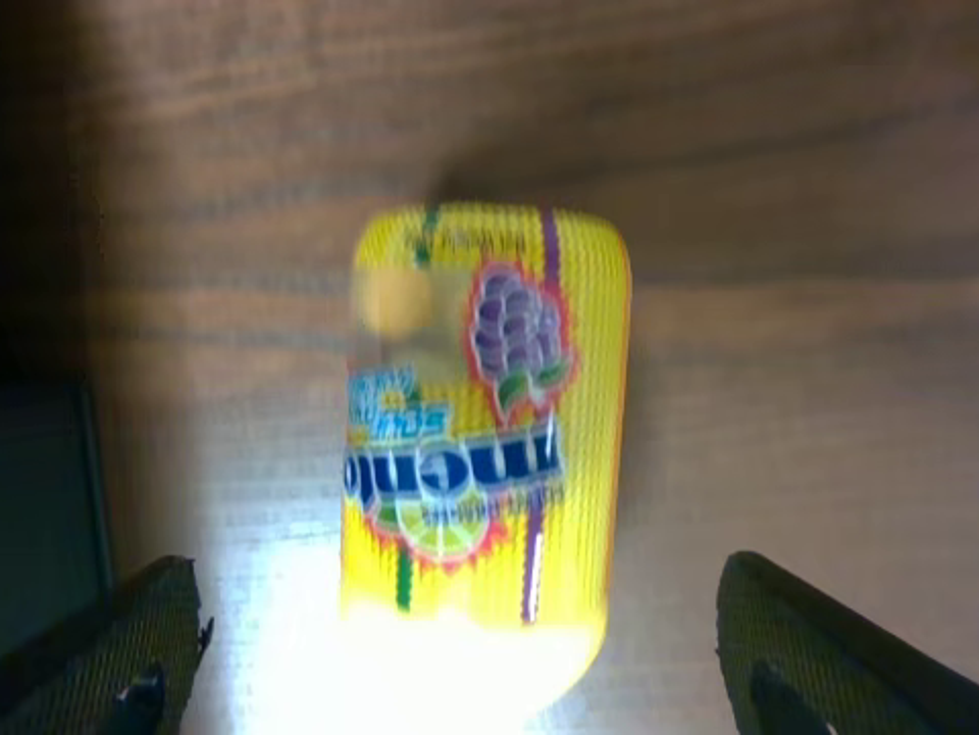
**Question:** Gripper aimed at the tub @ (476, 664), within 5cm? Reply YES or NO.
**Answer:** YES

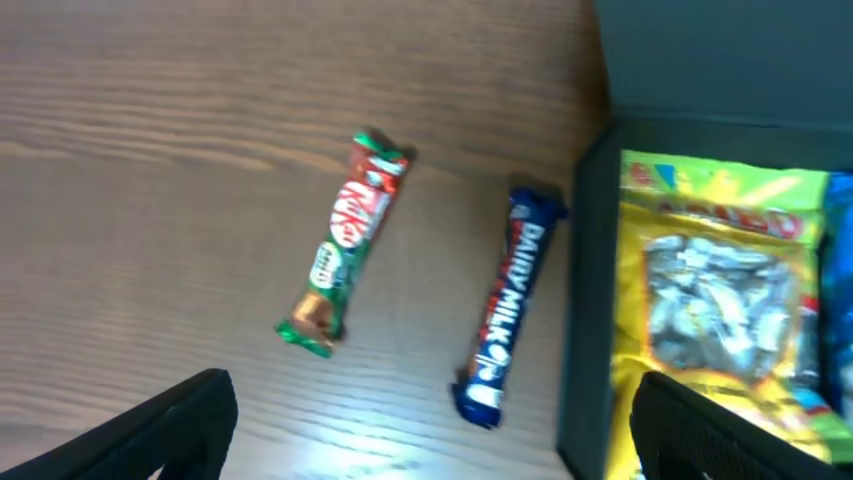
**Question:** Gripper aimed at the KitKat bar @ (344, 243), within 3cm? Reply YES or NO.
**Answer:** NO

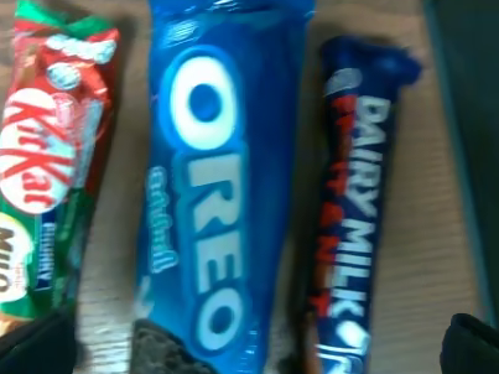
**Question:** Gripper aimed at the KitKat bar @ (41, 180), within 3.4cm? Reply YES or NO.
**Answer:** NO

